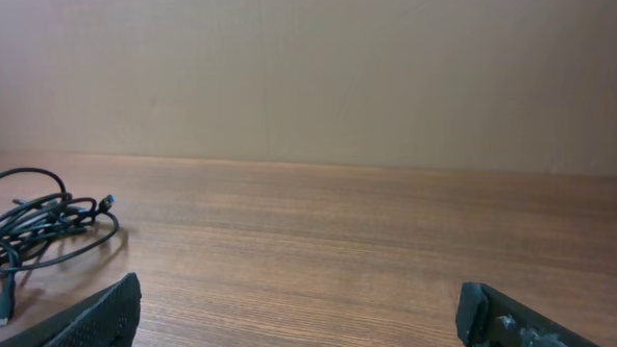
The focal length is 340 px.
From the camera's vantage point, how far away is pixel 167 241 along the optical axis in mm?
436

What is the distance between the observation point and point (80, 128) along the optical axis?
73.2 cm

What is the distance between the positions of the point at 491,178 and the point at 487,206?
10.4 cm

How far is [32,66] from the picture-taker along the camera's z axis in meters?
0.686

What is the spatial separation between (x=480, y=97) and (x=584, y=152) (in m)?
0.193

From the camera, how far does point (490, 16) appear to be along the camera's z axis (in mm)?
498

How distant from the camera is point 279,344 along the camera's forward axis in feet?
0.962

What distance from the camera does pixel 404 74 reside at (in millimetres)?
556

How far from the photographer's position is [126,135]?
0.715 meters

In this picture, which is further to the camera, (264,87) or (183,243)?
(264,87)

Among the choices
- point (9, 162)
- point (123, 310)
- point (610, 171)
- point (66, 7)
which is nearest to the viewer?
point (123, 310)

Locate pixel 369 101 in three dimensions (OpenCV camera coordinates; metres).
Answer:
(0.105, -0.124, 0.585)

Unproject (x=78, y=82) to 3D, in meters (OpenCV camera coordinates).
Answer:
(-0.472, -0.186, 0.683)

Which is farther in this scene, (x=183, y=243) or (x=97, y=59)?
(x=97, y=59)

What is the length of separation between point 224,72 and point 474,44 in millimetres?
419

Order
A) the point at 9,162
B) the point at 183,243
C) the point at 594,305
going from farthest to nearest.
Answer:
1. the point at 9,162
2. the point at 183,243
3. the point at 594,305

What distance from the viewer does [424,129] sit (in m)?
0.588

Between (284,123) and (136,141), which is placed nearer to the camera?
(284,123)

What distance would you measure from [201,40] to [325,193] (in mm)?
350

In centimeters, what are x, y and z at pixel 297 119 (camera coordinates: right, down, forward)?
(-2.0, -10.0, 62.5)

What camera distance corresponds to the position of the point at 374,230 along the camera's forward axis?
44.2 cm

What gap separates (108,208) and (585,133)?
2.421ft

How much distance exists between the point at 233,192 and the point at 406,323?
343mm
